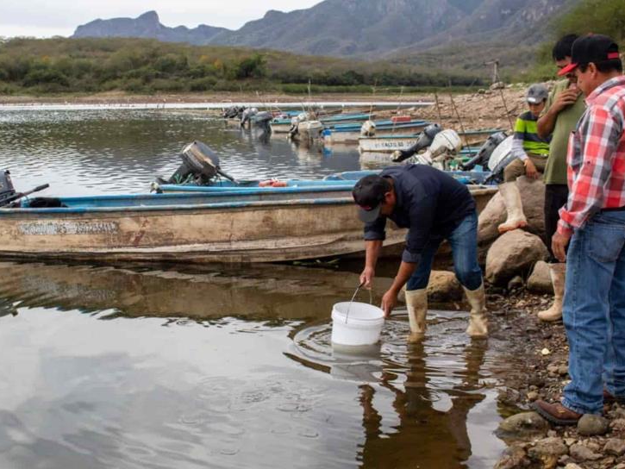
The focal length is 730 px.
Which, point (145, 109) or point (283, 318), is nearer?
point (283, 318)

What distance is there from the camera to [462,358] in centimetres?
577

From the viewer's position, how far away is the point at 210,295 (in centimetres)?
848

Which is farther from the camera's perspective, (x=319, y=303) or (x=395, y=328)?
(x=319, y=303)

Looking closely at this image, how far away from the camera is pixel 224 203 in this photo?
30.9 ft

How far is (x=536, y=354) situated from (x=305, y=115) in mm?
28110

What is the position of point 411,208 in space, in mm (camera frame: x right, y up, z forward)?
(677, 180, 5034)

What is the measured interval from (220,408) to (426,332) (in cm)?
209

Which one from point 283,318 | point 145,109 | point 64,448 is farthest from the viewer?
point 145,109

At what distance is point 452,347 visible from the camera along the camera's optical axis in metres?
6.02

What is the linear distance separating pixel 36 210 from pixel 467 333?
6.24 meters

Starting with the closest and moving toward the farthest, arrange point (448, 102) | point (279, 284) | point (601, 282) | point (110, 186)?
point (601, 282) → point (279, 284) → point (110, 186) → point (448, 102)

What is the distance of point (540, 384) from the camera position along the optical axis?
5.06 meters

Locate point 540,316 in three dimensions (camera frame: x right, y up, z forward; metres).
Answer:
(1.96, -0.71, 6.38)

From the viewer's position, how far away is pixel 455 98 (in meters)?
41.7

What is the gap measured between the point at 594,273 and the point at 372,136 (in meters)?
22.5

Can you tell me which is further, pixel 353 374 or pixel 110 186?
pixel 110 186

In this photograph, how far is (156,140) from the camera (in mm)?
31720

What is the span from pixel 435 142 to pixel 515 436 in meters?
9.20

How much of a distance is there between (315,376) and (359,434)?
0.98 m

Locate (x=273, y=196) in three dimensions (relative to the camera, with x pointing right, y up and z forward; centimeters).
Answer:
(-53, 52, 1000)

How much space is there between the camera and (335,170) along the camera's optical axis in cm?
2191

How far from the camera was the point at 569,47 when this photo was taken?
5.82m
